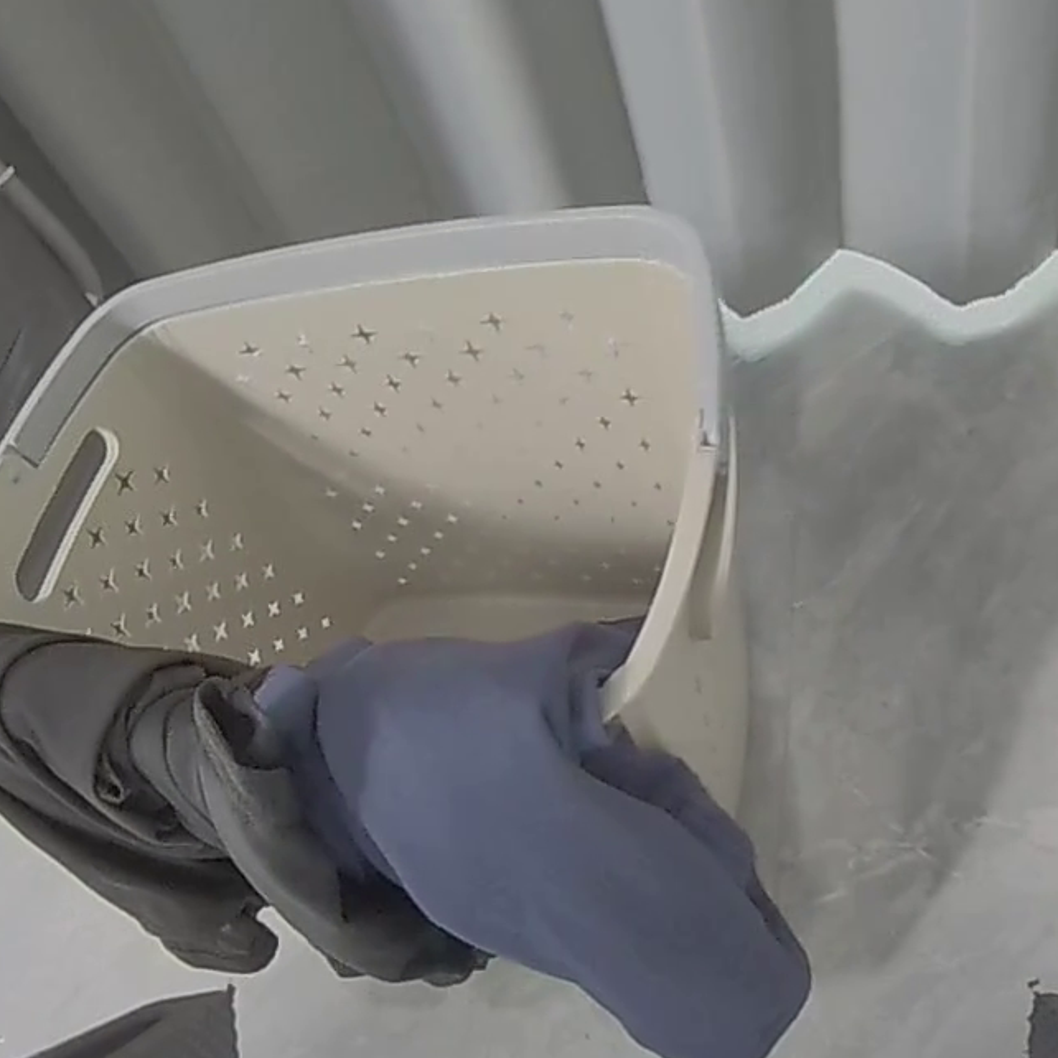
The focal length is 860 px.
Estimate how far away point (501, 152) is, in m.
0.692
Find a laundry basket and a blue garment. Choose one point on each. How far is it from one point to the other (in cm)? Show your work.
Laundry basket: at (440, 430), depth ≈ 53.0 cm
Blue garment: at (463, 773), depth ≈ 24.1 cm
Gap in the image plane ≈ 16.2 cm
Depth gap = 53.0 - 24.1 = 28.9 cm
Straight-line distance = √(gap in the image plane² + depth gap²) = √(16.2² + 28.9²) = 33.1 cm
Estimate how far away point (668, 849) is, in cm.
28.4
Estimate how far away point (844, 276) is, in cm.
81.7
